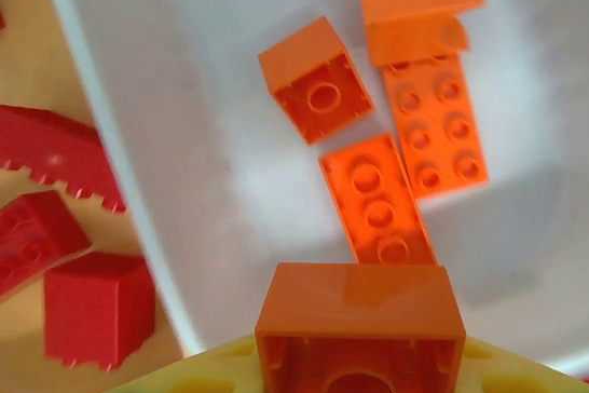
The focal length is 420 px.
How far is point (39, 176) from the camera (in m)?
0.17
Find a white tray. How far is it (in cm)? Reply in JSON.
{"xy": [564, 255], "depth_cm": 17.8}
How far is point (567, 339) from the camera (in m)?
0.13
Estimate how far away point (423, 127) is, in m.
0.17
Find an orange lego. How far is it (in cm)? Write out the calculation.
Pixel: (313, 79)
Endpoints: (288, 38), (341, 127)
Apparent size = √((341 - 288)² + (127 - 38)²) = 104 px
True size ≈ 4.0 cm
Depth = focal length × true size / apparent size = 420 × 4.0 / 104 = 16.2 cm
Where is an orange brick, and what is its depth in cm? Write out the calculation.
Pixel: (360, 343)
Endpoints: (261, 360), (460, 360)
Apparent size = 460 - 261 = 199 px
True size ≈ 3.1 cm
Depth = focal length × true size / apparent size = 420 × 3.1 / 199 = 6.5 cm
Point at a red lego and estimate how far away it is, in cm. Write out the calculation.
Pixel: (99, 300)
Endpoints: (99, 253), (99, 366)
Apparent size = 366 - 253 = 113 px
True size ≈ 4.9 cm
Depth = focal length × true size / apparent size = 420 × 4.9 / 113 = 18.2 cm
